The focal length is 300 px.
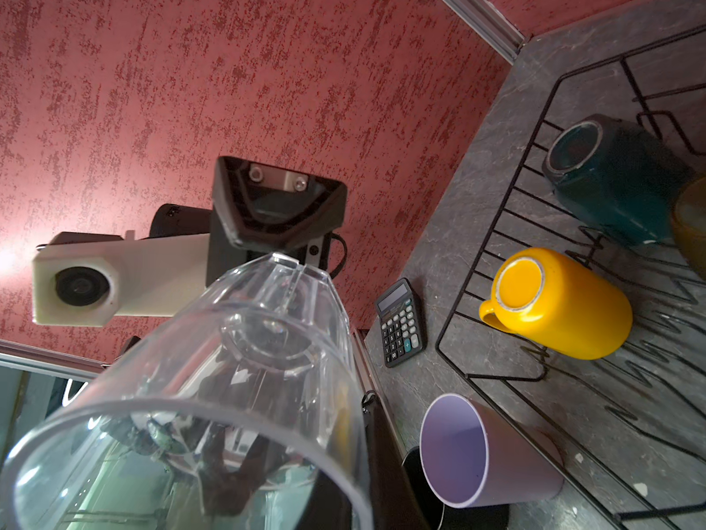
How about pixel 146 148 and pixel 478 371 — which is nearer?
pixel 478 371

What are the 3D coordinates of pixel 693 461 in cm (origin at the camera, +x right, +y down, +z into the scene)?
(26.9, 14.5, 23.4)

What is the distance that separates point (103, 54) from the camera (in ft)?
1.655

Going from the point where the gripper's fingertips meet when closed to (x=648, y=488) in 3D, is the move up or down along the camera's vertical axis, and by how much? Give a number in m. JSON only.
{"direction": "down", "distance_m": 0.127}

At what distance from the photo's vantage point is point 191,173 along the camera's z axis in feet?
1.976

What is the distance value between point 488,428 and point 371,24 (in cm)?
66.2

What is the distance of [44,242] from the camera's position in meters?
0.588

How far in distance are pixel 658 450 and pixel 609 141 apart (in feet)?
0.808

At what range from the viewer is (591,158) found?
24.0 centimetres

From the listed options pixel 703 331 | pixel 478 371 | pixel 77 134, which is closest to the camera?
pixel 703 331

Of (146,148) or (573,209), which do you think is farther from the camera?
(146,148)

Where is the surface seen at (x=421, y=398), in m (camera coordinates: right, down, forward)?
(0.120, 0.216, 0.522)

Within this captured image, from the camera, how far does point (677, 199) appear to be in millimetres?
210

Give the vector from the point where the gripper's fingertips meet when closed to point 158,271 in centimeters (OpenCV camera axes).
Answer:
(-10.8, -4.6, 6.7)

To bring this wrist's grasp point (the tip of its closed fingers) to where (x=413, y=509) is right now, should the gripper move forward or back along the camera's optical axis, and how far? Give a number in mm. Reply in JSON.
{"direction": "back", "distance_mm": 36}

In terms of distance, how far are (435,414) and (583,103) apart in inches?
18.05

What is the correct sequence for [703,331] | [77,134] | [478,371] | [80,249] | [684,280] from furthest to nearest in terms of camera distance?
[77,134] → [478,371] → [684,280] → [703,331] → [80,249]

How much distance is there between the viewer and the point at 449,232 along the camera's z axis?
1.993 ft

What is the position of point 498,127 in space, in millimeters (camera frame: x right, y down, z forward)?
(287, -252, 576)

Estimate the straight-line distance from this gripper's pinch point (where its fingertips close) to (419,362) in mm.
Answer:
490

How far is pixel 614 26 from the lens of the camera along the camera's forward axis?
1.389 feet

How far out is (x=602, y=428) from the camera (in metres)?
0.291

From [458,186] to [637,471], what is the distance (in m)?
0.491

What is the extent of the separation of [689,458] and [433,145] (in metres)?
0.618

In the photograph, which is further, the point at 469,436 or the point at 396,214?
the point at 396,214

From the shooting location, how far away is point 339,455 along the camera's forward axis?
0.073 meters

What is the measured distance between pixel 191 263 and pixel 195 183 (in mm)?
522
